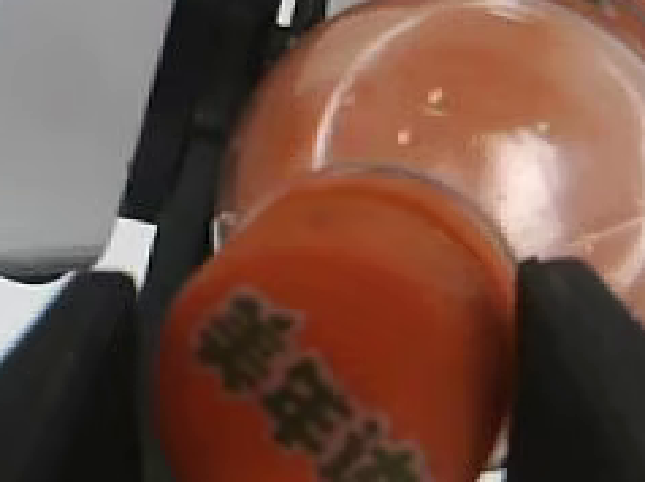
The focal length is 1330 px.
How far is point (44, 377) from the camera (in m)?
0.10
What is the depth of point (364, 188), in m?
0.12
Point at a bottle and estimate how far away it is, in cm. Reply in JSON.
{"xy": [462, 128], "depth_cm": 14.5}
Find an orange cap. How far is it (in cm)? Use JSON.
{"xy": [337, 353], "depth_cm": 10.7}
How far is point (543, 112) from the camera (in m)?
0.15
